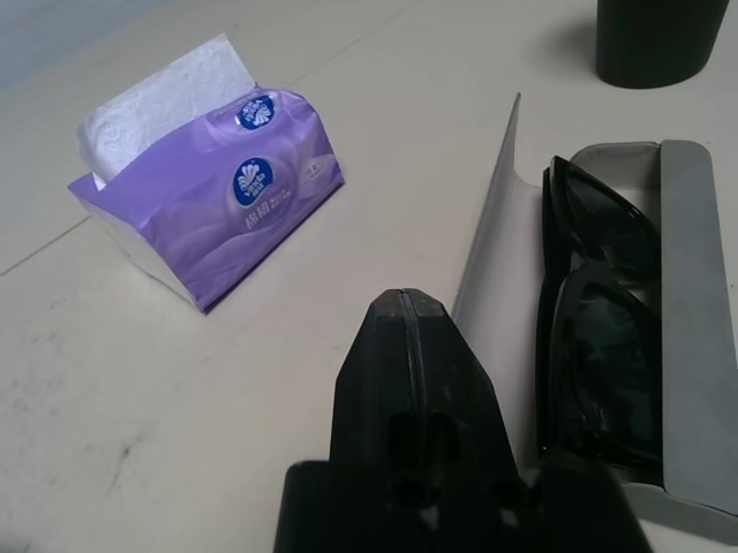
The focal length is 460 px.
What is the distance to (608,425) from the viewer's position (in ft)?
0.393

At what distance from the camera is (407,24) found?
0.424 meters

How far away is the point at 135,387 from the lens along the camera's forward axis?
0.718ft

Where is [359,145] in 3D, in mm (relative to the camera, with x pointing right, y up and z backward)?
(-6, 90, -307)

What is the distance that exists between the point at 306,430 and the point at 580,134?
0.699ft

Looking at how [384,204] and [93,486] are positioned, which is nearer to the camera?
[93,486]

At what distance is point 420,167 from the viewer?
0.272 metres

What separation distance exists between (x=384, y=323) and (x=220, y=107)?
0.644 feet

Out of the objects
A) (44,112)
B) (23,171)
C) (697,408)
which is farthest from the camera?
(44,112)

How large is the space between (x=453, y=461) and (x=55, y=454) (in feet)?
0.699

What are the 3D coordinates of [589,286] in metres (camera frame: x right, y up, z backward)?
(0.072, -0.003, -0.145)

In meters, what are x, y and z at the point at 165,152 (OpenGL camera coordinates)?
(-0.102, 0.062, -0.225)

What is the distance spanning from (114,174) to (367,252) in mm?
133

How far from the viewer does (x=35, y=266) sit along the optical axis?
32.3 centimetres

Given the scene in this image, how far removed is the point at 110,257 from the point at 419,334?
0.281 metres

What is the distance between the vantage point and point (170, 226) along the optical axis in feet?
0.678

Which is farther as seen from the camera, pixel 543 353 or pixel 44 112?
pixel 44 112

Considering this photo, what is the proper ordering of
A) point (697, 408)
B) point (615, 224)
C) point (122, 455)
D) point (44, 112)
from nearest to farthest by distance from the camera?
1. point (697, 408)
2. point (615, 224)
3. point (122, 455)
4. point (44, 112)

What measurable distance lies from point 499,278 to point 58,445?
0.217m

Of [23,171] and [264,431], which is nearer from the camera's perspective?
[264,431]

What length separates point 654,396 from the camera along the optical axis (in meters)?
0.128

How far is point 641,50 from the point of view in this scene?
0.246 meters

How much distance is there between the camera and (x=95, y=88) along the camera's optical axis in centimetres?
58.6
